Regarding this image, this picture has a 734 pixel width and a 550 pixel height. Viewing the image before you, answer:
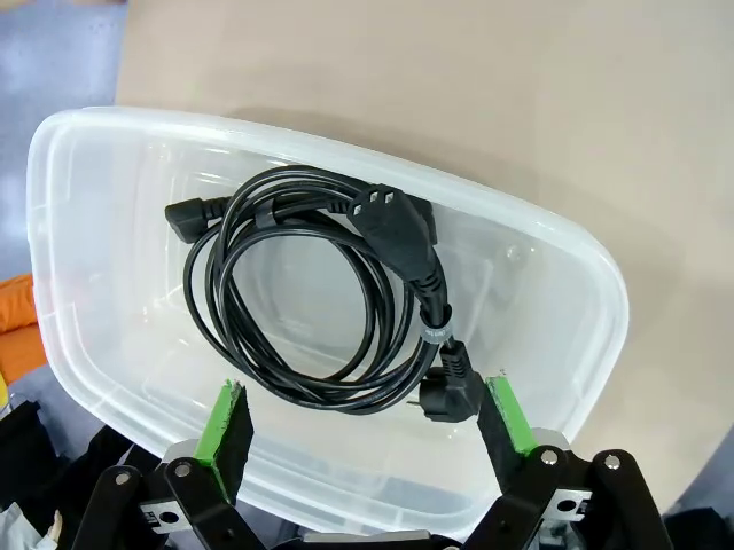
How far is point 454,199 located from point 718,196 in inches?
8.52

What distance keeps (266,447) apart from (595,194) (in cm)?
27.2

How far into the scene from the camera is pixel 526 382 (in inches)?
11.25

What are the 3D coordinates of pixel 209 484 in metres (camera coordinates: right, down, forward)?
(-0.037, 0.047, 0.086)

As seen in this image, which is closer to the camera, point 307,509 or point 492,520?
point 492,520

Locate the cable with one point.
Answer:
[396,229]

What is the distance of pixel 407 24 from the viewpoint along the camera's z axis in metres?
0.223

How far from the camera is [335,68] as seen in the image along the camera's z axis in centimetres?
24.3

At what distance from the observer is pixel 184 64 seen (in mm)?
264

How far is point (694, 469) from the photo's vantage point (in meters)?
0.278

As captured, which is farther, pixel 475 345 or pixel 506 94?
pixel 475 345

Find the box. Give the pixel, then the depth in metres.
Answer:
(551, 241), 0.143 metres

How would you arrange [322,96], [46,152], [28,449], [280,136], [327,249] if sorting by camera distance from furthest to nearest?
[28,449], [327,249], [322,96], [46,152], [280,136]

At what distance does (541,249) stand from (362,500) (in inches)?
7.74

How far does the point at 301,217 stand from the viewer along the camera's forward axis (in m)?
0.249

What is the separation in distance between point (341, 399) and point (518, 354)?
128 mm

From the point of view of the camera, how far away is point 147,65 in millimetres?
270

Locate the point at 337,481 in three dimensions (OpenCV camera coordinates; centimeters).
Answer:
(-1.8, 13.0, 25.0)

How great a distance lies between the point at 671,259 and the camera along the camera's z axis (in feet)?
0.755
